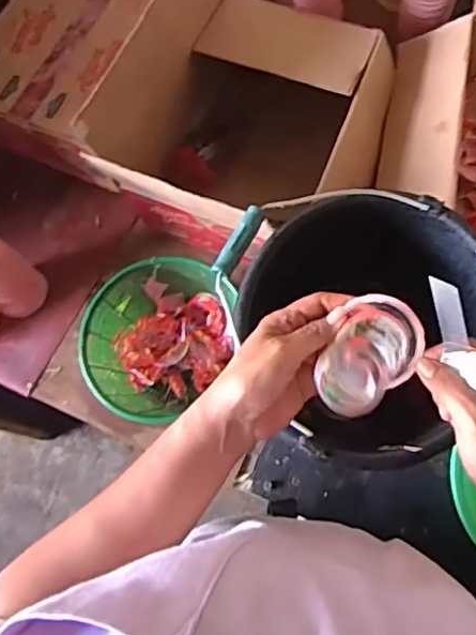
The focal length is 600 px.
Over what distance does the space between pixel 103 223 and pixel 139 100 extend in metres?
0.231

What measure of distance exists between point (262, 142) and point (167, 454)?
519 millimetres

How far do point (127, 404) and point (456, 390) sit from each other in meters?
0.478

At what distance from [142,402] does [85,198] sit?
31.5 cm

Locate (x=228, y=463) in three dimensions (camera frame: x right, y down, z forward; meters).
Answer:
(-0.004, 0.105, 0.448)

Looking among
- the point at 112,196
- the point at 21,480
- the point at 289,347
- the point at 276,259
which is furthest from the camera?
the point at 21,480

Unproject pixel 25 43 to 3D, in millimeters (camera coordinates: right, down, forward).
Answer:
(-293, -388, 850)

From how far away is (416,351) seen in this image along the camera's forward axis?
443 millimetres

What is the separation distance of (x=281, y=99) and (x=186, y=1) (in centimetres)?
16.9

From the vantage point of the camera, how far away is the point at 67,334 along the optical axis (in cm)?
85.5

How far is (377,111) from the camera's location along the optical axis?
806mm

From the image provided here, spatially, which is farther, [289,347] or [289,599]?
[289,347]

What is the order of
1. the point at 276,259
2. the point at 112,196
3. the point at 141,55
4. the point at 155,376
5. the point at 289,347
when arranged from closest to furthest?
the point at 289,347, the point at 276,259, the point at 141,55, the point at 155,376, the point at 112,196

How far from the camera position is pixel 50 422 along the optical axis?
1.515 metres

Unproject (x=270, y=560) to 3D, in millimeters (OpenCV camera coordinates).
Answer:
(20, 129, 330)

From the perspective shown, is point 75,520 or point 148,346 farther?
point 148,346

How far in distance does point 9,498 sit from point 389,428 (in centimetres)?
108.3

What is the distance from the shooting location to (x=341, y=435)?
82.3 cm

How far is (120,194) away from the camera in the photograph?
0.898m

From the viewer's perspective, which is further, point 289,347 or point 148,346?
point 148,346

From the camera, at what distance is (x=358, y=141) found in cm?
78.0

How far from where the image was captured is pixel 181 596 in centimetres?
29.5

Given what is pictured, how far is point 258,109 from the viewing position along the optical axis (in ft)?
2.676
